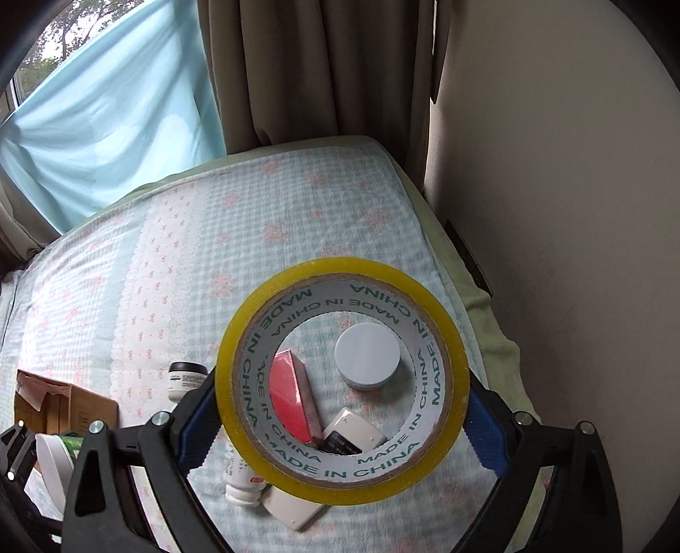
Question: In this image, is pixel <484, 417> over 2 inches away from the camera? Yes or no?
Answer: yes

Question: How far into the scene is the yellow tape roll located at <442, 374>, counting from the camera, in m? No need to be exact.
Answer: about 0.09 meters

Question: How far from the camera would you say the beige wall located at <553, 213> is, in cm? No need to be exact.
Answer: about 30 centimeters

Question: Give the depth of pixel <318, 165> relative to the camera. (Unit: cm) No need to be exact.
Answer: about 51 centimeters

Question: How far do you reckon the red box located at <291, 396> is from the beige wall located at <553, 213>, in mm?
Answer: about 460 millimeters

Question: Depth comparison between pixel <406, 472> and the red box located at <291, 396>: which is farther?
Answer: the red box located at <291, 396>

